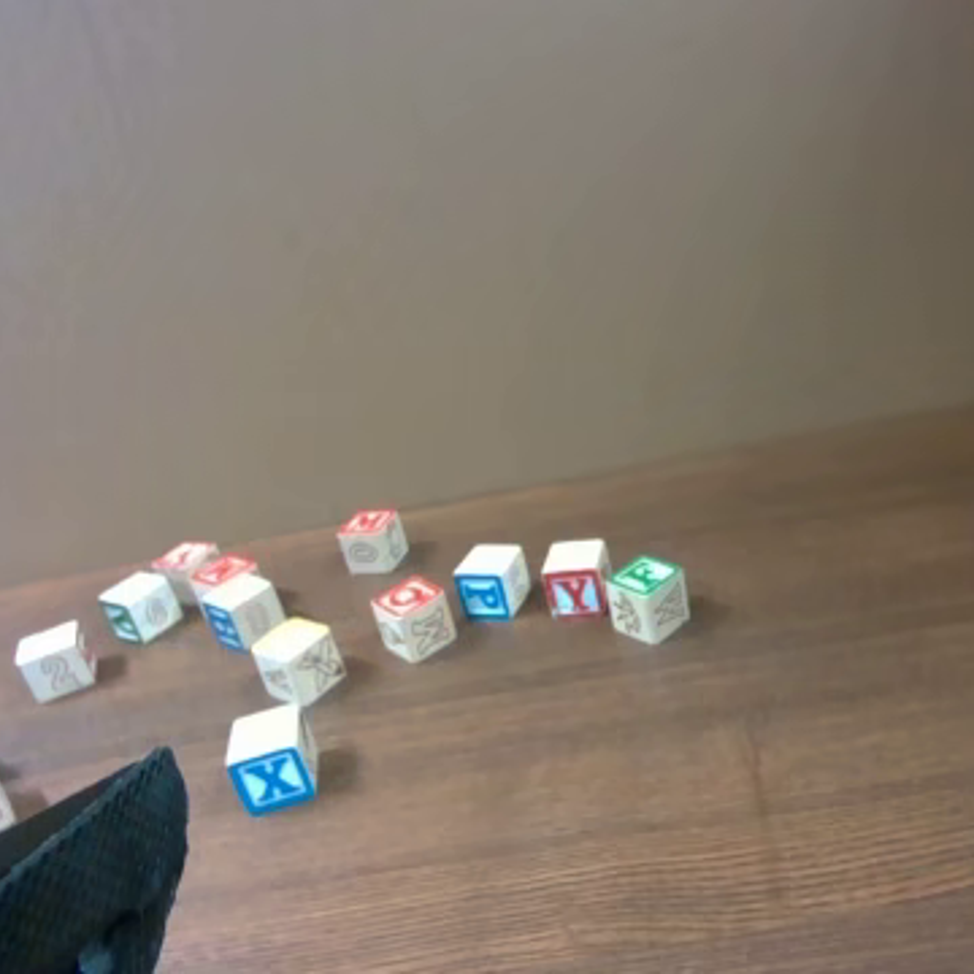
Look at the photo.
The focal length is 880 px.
Question: Is the blue-print cube near <271, 748> lost if only the left half of the frame is kept?
Answer: no

Question: With a horizontal ruler's zero at the left edge of the photo, which has the larger reading, the blue-print cube near <271, 748> or the red-faced cube near <577, 564>?
Answer: the red-faced cube

